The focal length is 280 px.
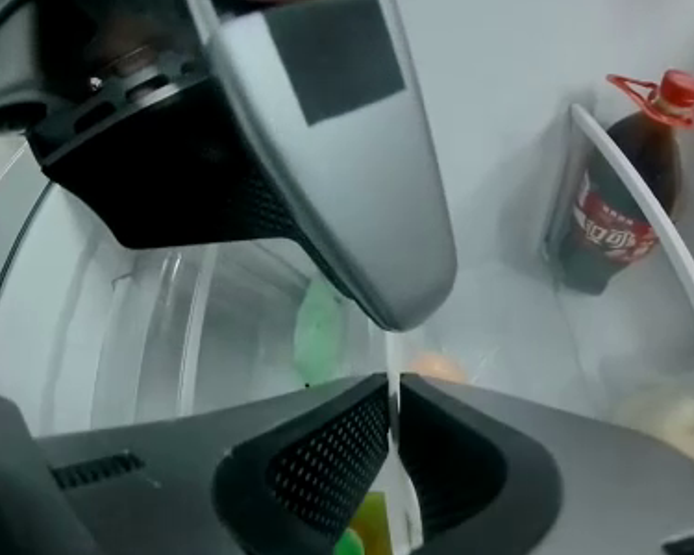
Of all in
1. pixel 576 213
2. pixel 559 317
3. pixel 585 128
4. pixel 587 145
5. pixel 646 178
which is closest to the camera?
pixel 646 178

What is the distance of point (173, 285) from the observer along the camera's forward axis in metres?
0.247

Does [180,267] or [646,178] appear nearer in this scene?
[646,178]

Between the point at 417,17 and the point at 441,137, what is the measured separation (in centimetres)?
10.4

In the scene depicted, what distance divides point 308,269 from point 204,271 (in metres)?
0.164

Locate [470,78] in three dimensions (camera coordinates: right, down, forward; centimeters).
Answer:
(8.8, -14.7, 16.2)

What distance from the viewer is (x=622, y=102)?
0.150 m

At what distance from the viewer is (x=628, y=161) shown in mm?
126

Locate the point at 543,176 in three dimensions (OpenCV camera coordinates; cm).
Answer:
(21.2, -10.8, 24.5)

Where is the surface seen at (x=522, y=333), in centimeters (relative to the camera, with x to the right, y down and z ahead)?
(25.6, 9.0, 36.3)

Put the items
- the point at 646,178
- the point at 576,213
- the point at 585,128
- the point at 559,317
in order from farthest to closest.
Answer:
the point at 559,317, the point at 576,213, the point at 585,128, the point at 646,178

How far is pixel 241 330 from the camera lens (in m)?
0.468

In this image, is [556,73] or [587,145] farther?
[587,145]

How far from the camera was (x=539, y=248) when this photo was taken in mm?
369

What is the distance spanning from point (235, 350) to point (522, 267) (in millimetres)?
490

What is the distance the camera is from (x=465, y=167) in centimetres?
24.3

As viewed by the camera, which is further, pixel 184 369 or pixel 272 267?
pixel 272 267

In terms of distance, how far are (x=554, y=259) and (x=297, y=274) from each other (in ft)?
1.269

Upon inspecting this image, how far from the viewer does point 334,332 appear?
16.26 inches

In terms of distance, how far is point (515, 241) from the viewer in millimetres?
360

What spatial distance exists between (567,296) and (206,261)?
0.476m

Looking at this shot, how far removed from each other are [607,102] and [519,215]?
0.564 ft

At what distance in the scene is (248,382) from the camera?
18.18 inches
